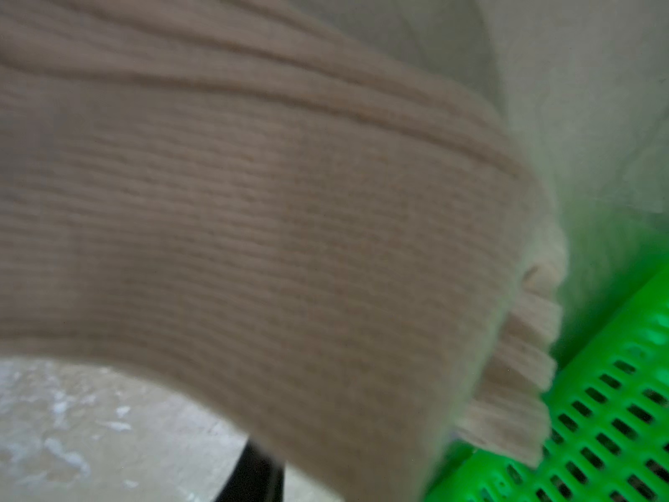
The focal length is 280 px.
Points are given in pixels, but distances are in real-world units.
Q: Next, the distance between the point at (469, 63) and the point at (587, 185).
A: 6.3 cm
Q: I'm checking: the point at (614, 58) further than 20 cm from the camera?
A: no
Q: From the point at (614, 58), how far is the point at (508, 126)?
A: 3.8 cm
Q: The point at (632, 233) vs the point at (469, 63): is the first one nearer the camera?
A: no
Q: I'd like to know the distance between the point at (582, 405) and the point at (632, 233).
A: 6.8 cm
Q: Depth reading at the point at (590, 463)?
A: 11.0 cm
